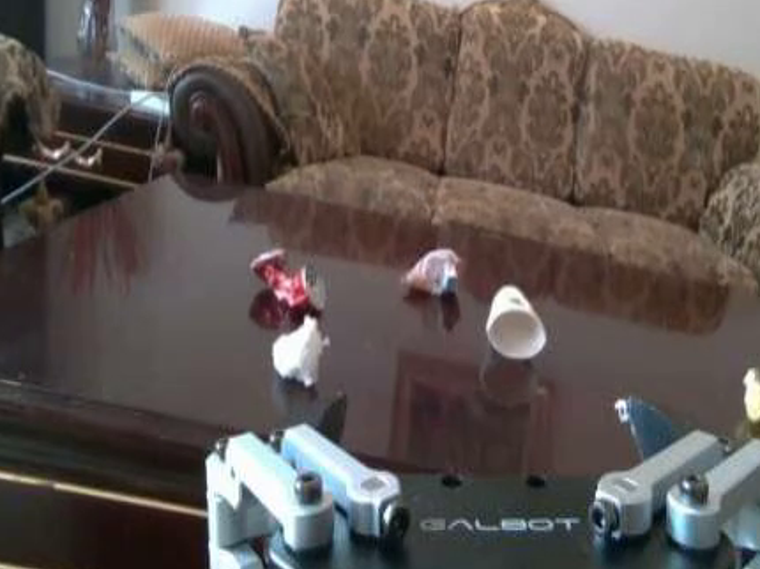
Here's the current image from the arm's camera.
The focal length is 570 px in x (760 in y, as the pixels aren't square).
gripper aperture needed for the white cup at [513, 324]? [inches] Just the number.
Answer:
3.1
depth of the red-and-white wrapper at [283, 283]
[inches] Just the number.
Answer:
34.3
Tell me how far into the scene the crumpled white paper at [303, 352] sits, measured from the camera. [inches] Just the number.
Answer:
26.8
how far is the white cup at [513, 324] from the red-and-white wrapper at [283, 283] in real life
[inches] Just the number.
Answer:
13.8
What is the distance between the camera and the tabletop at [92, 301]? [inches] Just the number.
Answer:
30.1
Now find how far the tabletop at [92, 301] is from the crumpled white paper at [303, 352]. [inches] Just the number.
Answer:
12.5
